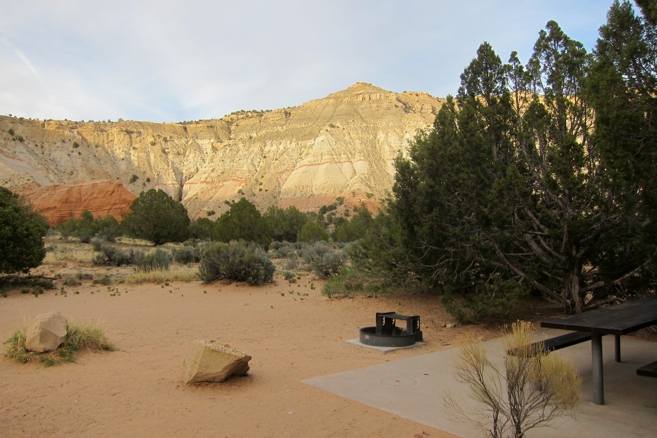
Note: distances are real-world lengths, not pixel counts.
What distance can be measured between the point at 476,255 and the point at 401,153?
350cm

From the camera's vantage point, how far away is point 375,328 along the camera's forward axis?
8.41 m

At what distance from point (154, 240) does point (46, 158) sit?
46.2m

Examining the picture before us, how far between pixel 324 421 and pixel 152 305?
31.7 feet

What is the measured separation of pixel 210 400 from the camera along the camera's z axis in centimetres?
500

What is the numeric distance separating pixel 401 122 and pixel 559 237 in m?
68.1

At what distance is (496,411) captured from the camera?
3412mm

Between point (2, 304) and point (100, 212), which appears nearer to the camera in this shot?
point (2, 304)

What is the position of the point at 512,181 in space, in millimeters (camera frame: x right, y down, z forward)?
(3498, -722, 8297)

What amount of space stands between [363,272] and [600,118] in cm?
796

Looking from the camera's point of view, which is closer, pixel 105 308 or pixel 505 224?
pixel 505 224

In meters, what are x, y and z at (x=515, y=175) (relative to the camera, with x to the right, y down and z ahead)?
(3.54, -0.82, 8.29)

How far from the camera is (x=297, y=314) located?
11445 mm

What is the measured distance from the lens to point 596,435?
12.5ft

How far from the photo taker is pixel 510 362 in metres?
3.43

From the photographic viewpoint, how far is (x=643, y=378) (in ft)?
17.8

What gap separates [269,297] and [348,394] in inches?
375

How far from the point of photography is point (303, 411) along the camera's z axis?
182 inches

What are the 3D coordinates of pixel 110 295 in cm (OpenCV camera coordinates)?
(-702, 246, 1404)

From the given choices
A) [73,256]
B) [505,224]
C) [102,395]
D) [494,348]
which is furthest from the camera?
[73,256]

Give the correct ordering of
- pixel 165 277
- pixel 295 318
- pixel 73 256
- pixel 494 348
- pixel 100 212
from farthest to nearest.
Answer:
pixel 100 212
pixel 73 256
pixel 165 277
pixel 295 318
pixel 494 348

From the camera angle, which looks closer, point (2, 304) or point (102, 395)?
point (102, 395)

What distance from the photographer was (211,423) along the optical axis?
4305mm
